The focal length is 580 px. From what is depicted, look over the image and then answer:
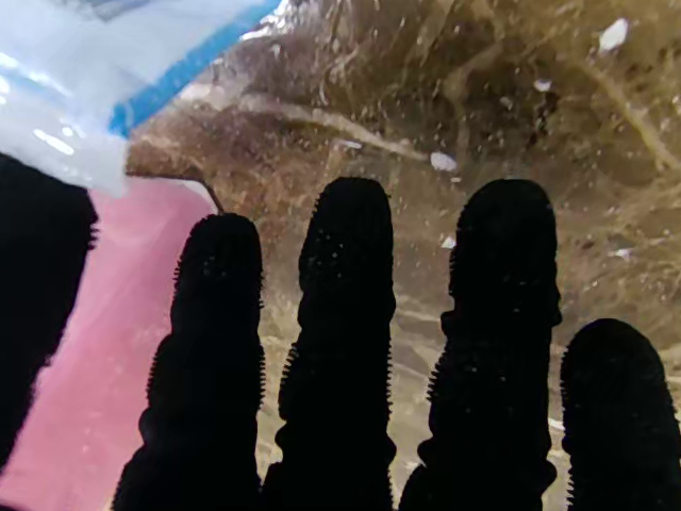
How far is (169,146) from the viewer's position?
170 millimetres

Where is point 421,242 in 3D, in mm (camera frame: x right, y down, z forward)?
(22, -3, 161)

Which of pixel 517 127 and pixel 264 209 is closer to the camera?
pixel 517 127

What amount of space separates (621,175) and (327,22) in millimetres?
68

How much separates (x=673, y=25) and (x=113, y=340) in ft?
0.483

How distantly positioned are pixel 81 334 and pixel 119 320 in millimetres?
12

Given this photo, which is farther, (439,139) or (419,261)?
(419,261)

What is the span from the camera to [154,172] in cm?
18.2

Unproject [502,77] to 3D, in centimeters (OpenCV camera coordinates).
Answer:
(3.1, -3.5, 11.9)

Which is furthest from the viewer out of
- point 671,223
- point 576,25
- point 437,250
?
point 437,250

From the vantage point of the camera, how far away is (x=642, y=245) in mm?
136

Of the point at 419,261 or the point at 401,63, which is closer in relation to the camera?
the point at 401,63

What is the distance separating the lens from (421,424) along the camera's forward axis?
0.239 meters

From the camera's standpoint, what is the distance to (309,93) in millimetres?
138

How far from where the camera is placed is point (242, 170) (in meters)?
0.166

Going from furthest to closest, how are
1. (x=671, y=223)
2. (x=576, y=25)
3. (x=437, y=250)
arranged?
(x=437, y=250) > (x=671, y=223) > (x=576, y=25)

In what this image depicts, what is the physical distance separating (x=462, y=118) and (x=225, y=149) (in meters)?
0.067

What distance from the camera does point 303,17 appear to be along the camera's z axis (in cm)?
12.4

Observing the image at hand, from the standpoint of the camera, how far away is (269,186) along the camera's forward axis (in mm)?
167

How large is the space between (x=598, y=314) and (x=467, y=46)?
8.1 centimetres

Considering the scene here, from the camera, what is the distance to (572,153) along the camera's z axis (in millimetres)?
126

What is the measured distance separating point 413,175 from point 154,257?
0.283 feet

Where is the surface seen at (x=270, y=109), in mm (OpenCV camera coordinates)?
(-18, -36, 146)
